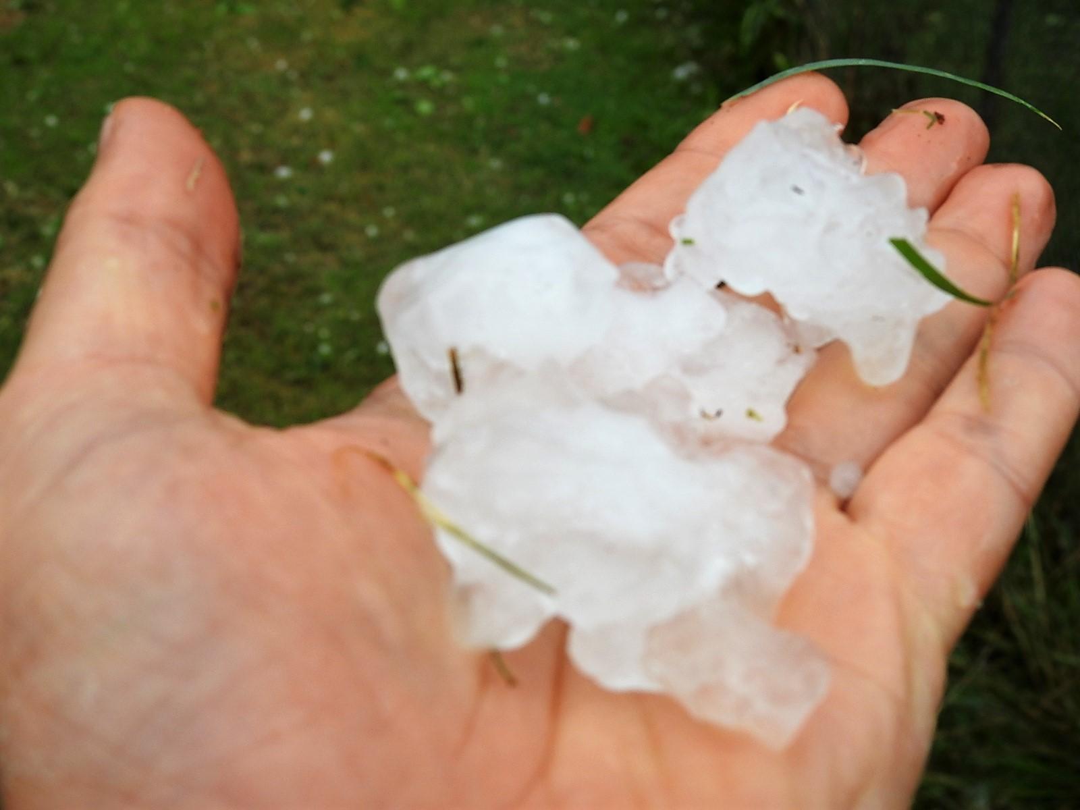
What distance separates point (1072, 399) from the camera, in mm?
239
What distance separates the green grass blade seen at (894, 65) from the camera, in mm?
263
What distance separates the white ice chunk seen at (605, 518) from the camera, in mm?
205
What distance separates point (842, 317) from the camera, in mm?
243
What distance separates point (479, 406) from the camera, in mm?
216
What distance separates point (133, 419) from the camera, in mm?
207
